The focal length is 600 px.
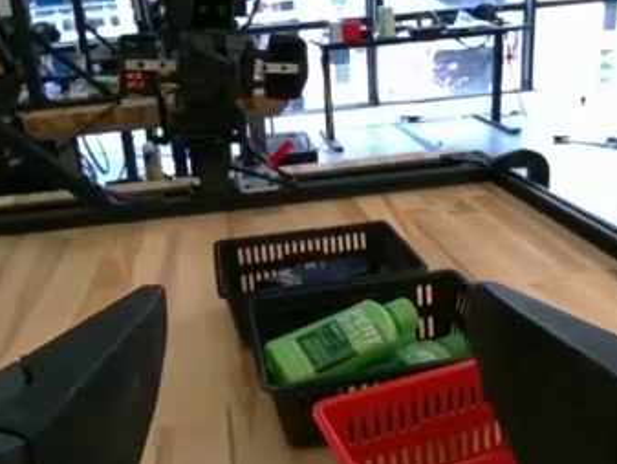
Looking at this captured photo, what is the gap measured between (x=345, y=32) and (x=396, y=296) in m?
3.798

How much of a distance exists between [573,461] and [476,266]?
19.72 inches

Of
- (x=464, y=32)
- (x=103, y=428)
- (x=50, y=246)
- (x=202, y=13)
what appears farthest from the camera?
(x=464, y=32)

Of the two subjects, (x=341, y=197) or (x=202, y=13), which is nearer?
(x=202, y=13)

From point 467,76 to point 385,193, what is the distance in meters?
3.568

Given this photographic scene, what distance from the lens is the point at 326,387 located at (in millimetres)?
325

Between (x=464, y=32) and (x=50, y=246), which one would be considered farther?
(x=464, y=32)

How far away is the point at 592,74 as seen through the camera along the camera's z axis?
4.088m

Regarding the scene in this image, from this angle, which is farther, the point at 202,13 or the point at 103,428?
the point at 202,13

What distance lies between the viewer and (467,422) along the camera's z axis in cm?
32.8

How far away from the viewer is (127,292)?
0.561 metres

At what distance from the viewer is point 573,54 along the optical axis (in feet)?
13.279

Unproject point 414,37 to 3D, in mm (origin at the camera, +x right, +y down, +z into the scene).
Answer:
(698, -1284, 3961)

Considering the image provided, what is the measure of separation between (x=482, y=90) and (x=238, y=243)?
3913mm

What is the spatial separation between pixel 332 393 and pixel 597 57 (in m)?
4.371

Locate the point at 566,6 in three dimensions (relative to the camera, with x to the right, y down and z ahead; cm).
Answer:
(168.5, -147.5, 395.2)

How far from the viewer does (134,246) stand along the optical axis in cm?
66.9

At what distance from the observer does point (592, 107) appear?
4144 millimetres

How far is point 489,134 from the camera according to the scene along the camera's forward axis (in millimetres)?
3824

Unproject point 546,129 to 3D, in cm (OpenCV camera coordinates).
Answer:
(155.2, -67.3, 397.6)

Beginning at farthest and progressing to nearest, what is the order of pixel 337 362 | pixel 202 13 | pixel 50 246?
pixel 50 246, pixel 202 13, pixel 337 362

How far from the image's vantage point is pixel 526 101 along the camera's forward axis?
4150 mm

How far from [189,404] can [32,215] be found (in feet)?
1.509
